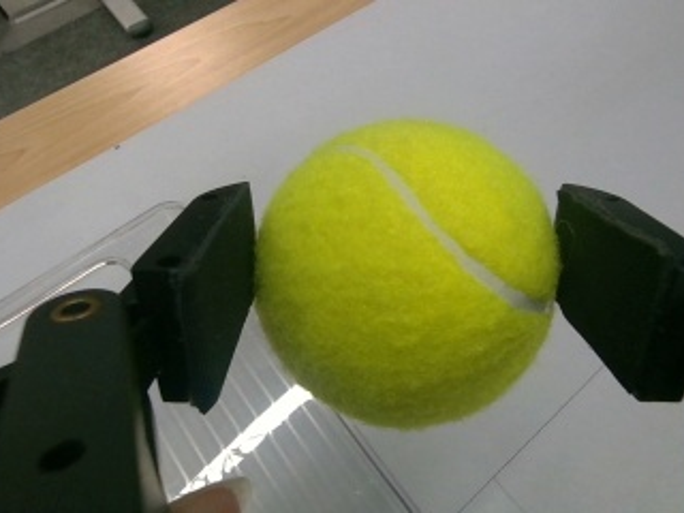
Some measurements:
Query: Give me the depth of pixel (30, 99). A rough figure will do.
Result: 129cm
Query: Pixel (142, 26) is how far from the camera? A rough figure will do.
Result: 139cm
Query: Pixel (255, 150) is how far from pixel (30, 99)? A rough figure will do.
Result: 129cm
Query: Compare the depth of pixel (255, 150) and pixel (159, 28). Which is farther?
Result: pixel (159, 28)
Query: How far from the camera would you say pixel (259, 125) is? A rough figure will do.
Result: 32cm
